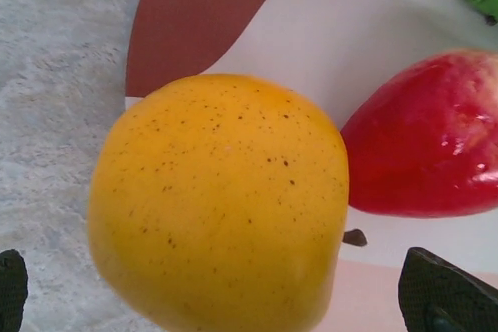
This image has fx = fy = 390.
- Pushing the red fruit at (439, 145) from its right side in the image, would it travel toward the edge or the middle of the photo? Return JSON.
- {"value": "the middle"}
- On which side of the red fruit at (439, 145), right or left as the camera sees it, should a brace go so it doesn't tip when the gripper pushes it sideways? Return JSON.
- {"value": "right"}
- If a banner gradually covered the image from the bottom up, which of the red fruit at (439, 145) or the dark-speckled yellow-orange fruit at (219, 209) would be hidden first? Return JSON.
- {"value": "the dark-speckled yellow-orange fruit"}
